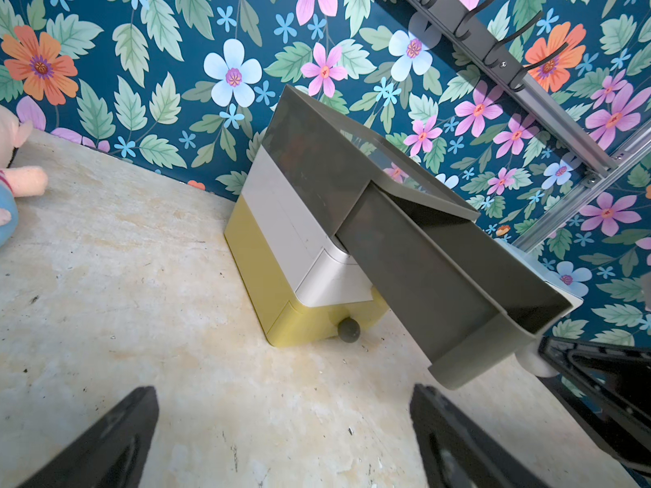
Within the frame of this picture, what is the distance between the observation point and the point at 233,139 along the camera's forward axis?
18.41 inches

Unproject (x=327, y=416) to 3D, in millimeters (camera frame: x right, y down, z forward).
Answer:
(0, 171, 291)

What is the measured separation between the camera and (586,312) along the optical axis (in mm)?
735

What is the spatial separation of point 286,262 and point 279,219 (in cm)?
4.7

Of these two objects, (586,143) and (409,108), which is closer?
(409,108)

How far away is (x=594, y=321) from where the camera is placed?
0.723m

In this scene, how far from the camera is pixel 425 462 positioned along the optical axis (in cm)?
9.1

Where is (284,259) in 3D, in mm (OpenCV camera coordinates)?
(-48, 16, 296)

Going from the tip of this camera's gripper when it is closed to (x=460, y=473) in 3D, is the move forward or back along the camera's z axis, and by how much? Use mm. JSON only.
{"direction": "back", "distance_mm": 20}

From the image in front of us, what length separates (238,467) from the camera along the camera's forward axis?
0.210 m

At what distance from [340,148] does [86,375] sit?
274mm

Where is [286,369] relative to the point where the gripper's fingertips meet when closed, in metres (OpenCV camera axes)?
(-0.033, 0.081, 0.207)

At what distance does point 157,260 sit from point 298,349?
0.650 ft

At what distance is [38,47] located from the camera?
0.322m

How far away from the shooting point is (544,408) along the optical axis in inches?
23.42

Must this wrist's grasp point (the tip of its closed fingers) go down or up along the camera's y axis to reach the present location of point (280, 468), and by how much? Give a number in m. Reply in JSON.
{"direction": "down", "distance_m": 0.128}

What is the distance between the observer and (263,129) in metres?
0.475

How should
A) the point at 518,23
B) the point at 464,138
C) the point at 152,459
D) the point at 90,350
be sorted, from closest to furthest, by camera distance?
the point at 152,459 < the point at 90,350 < the point at 518,23 < the point at 464,138

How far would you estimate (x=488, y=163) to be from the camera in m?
0.678

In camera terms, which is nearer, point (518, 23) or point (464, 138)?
point (518, 23)

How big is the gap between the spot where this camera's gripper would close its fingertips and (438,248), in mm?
142

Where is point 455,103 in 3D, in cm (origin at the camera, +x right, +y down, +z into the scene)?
(24.5, -25.5, 56.9)

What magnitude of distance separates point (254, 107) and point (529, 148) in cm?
61.9

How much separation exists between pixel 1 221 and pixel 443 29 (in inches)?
23.06

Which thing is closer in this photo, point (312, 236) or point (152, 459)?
point (152, 459)

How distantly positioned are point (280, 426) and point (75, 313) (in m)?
0.210

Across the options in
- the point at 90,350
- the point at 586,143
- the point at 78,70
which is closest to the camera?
the point at 90,350
